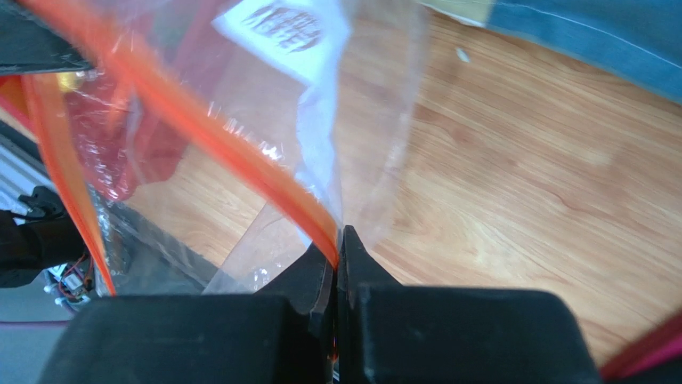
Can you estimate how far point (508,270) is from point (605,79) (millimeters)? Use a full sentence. The distance of point (605,79) from point (508,270) is about 183 mm.
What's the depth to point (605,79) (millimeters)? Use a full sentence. The distance between the lens and point (605,79) is 283 mm.
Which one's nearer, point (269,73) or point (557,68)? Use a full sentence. Of the two, point (269,73) and point (557,68), the one nearest the camera is point (557,68).
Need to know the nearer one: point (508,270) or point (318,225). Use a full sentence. From the camera's viewpoint, the closer of point (508,270) and point (318,225) is point (318,225).
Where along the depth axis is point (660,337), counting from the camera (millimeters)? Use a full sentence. The camera's distance to point (660,337) comes out to 280 mm.
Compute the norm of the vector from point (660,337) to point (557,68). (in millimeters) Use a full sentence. The Euclidean distance from point (660,337) to point (557,68) measures 239 mm.
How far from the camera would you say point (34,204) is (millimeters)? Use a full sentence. The range from the camera to point (34,204) is 491 mm.
